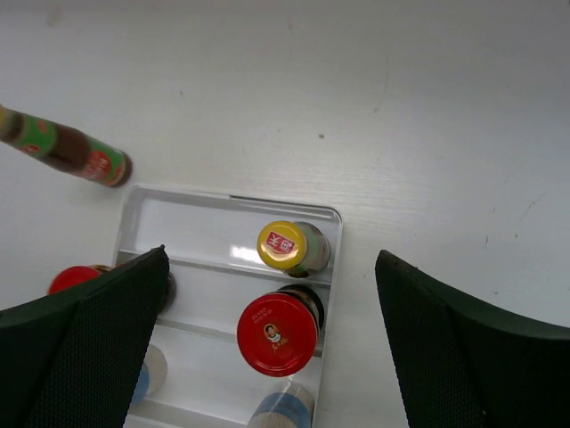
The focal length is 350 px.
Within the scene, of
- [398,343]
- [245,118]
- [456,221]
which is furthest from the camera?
[245,118]

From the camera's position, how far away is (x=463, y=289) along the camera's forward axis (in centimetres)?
39.0

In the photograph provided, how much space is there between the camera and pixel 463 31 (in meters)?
0.43

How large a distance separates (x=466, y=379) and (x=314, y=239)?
20.8cm

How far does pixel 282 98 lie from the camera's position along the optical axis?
45.8 cm

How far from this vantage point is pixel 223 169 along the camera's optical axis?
459 millimetres

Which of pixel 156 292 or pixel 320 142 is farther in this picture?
pixel 320 142

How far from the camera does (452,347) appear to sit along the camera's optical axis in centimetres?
8.2

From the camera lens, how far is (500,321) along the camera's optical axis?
76 millimetres

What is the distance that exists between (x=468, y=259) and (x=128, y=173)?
44.8cm

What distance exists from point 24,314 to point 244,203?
346mm

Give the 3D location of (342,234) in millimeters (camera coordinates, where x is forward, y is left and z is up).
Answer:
(421, -69, -19)

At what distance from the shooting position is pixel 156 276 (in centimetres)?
13.8

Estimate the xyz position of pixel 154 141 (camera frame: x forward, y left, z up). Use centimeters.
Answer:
(48.3, 18.2, 10.8)

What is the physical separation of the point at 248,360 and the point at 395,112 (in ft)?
1.09

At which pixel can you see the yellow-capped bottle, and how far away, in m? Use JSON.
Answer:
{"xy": [285, 248], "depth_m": 0.232}

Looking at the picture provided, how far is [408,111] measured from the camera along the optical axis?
426mm

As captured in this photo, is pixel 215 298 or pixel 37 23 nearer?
pixel 215 298
